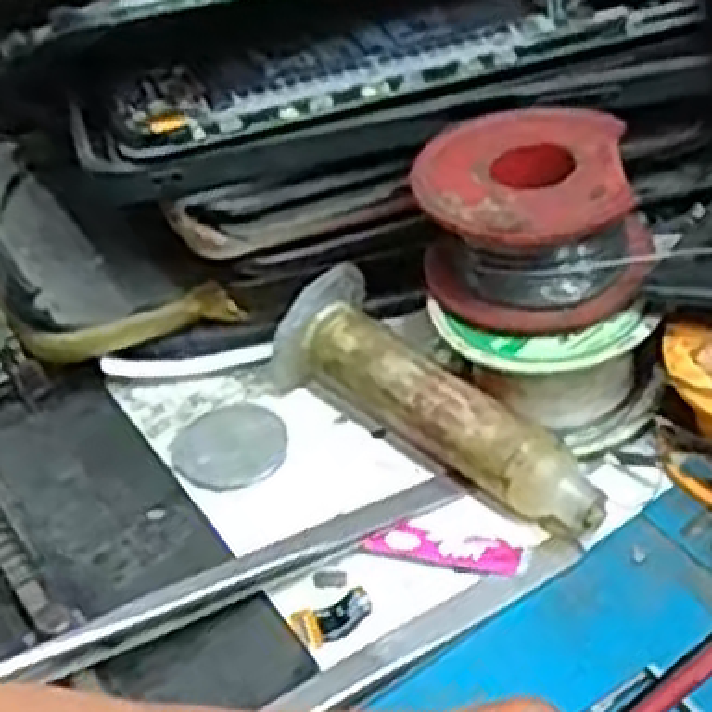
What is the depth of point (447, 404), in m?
0.28
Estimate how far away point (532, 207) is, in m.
0.27
